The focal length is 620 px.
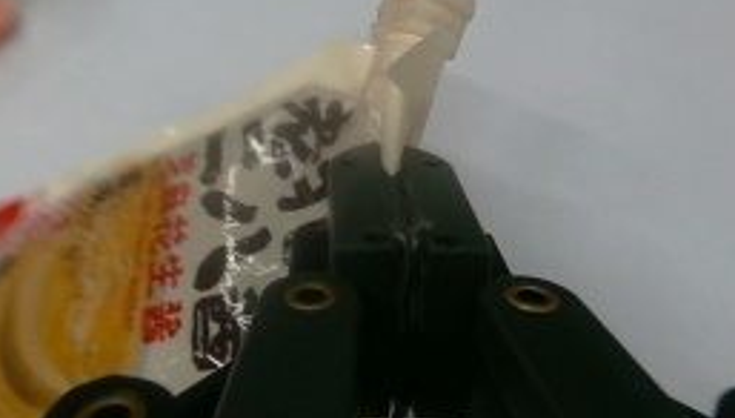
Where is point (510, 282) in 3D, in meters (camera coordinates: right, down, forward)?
(0.017, 0.009, 0.079)

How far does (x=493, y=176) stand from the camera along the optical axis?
7.61 inches

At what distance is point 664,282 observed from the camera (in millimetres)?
175

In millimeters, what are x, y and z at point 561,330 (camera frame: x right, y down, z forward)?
(21, 13, 70)

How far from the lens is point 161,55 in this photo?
0.222 metres

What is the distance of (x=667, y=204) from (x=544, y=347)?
14.0 centimetres

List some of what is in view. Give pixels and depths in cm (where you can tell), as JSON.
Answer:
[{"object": "pouch", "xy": [147, 302]}, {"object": "spout", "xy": [418, 12], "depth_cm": 10.1}]

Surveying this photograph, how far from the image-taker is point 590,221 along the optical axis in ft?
0.607

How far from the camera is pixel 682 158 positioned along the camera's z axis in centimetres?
19.7

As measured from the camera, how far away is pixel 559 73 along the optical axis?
0.217 m

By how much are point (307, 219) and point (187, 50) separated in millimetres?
145

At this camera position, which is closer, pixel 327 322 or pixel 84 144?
pixel 327 322

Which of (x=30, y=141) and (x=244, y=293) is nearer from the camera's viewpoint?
(x=244, y=293)

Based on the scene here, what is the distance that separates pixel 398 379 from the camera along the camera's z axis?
0.083m

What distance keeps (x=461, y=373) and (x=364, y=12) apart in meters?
0.180

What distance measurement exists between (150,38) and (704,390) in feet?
0.681

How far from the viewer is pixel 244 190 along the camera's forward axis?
11.5 centimetres

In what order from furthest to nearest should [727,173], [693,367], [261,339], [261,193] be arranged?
[727,173] → [693,367] → [261,193] → [261,339]
